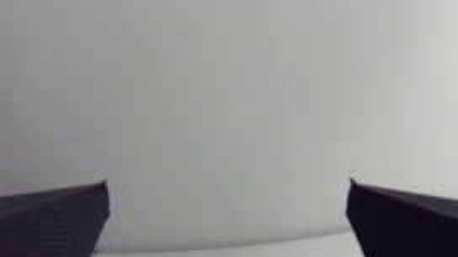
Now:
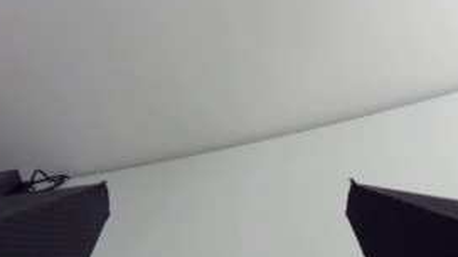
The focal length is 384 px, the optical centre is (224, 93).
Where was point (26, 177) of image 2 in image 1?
hidden
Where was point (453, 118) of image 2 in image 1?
out of view
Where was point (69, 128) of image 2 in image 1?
hidden
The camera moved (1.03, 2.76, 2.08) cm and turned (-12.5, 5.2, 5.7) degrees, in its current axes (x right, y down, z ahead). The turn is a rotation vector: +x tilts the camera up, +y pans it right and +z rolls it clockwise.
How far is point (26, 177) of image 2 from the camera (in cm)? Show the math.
Match in image 1: hidden, so can't triangulate
Depth ≈ 80.7 cm
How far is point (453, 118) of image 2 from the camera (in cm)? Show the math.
Match in image 1: out of view, so can't triangulate
Depth ≈ 62.5 cm
